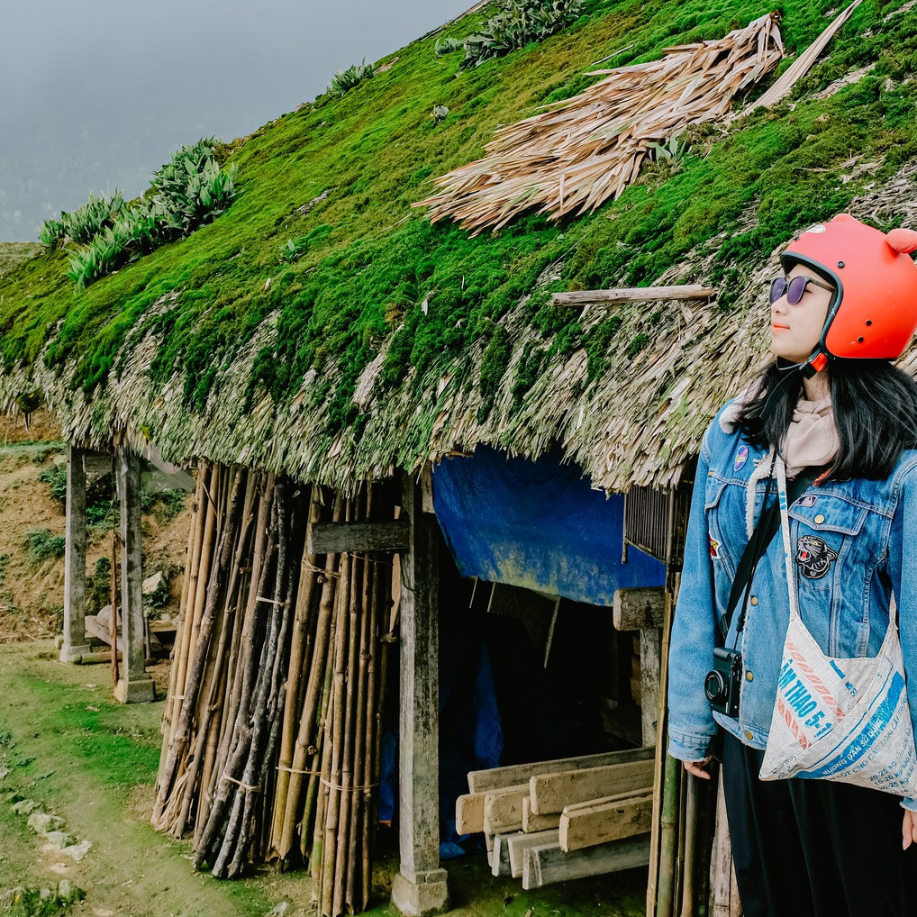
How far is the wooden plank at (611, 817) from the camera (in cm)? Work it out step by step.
Opposite edges: (558, 830), (652, 808)
Real span ≈ 36.6 cm
Span in the image = √((652 - 558)² + (830 - 808)²) = 97 px
Focal length ≈ 1140 px
Depth = focal length · real span / span in the image = 1140 · 36.6 / 97 = 430.1 cm
